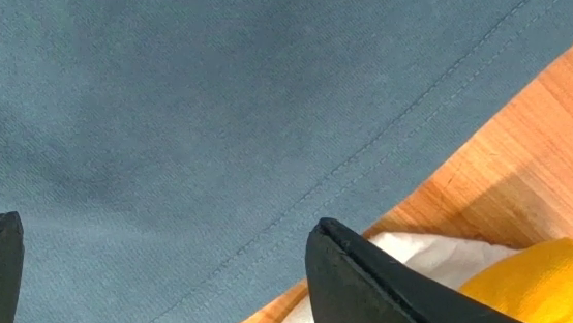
Operator: Tell me by how much the surface at (x=555, y=76) is farther from the camera than the surface at (x=333, y=237). Roughly is fine. Say it as you would aloud.
Robot: Eight centimetres.
Operator: Which one is more in the foreground, the surface at (x=547, y=39) or the surface at (x=66, y=27)?
Robot: The surface at (x=66, y=27).
Operator: Estimate how far from the lens the surface at (x=404, y=69) is. Roughly is fine. Say it as you would aloud.
Robot: Nineteen centimetres.
Operator: What's the range from the camera to the surface at (x=305, y=70)? Roughly is fine. Say it as you would aloud.
Robot: Eighteen centimetres.
Operator: What's the range from the camera to the surface at (x=192, y=103)? Roughly is fine. Say it as you would aloud.
Robot: Eighteen centimetres.
